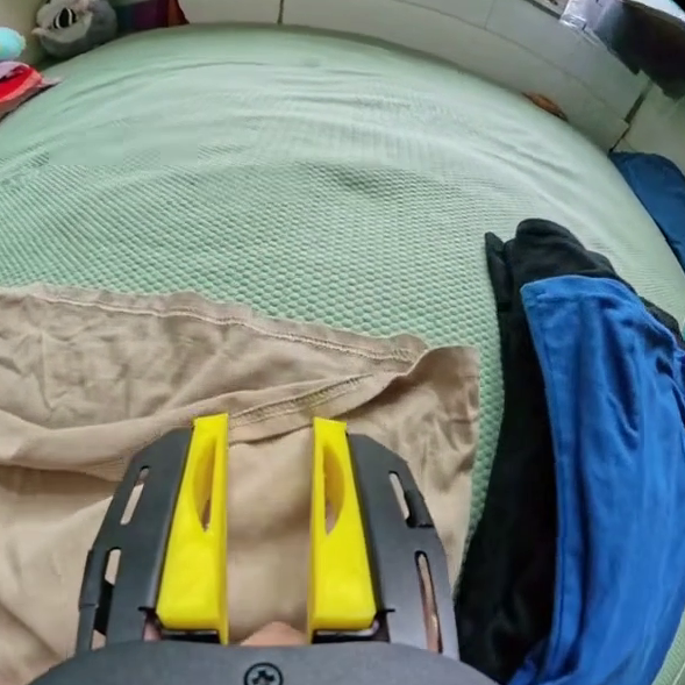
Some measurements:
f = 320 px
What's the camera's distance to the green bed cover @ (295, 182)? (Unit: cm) 30.8 cm
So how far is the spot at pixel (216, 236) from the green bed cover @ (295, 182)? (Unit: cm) 10.4 cm
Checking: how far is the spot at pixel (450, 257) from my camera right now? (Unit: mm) 292 mm
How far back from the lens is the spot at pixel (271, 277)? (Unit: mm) 242 mm
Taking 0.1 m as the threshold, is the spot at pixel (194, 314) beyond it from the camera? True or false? true
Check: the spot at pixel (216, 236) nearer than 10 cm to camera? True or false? false
